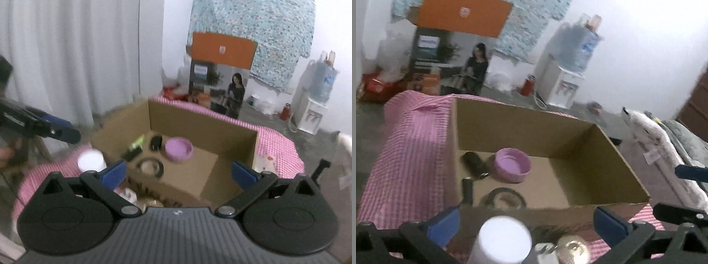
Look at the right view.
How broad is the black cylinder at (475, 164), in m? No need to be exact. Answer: 0.04 metres
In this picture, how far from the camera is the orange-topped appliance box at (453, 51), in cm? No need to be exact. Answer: 106 centimetres
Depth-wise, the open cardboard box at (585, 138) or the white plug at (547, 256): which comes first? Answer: The white plug
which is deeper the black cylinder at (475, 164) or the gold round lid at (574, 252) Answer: The black cylinder
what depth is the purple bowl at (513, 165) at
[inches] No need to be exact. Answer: 18 inches
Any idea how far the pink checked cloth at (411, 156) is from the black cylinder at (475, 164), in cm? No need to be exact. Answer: 12 centimetres
